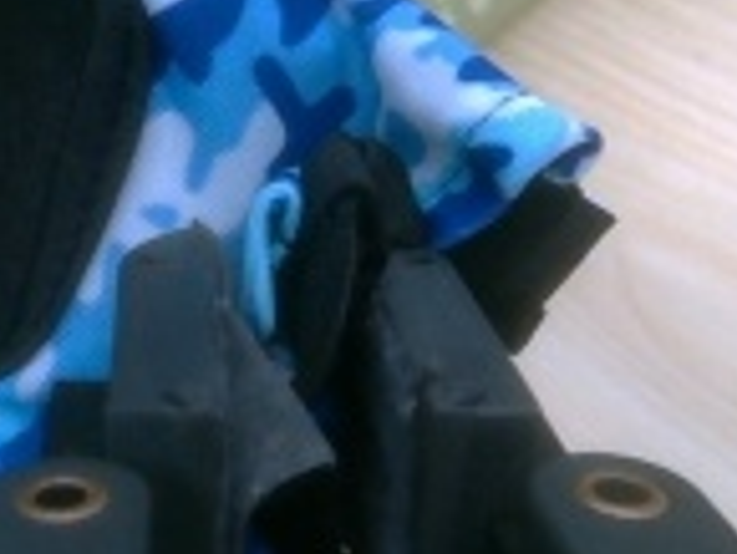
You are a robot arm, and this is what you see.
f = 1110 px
Along the camera's optical axis, how much farther is the spot at (663, 7) than the spot at (144, 256)? -> 0.239 m
Does the spot at (165, 33) lie beyond 0.15 m of the camera? -> No
Where along the depth axis is the spot at (678, 226), counting from the camera? -> 0.282 m
Compute the depth of the spot at (149, 124) in camera coordinates. -> 0.089 m
Could you work out the distance between the spot at (444, 419) and the spot at (165, 33)? -> 0.038 m
Find the depth of the spot at (444, 419). -> 0.073 m
From the camera, how far is the spot at (343, 449)? -> 0.089 m
How long would a straight line from the spot at (144, 256) to the spot at (343, 449) be? -> 0.022 m
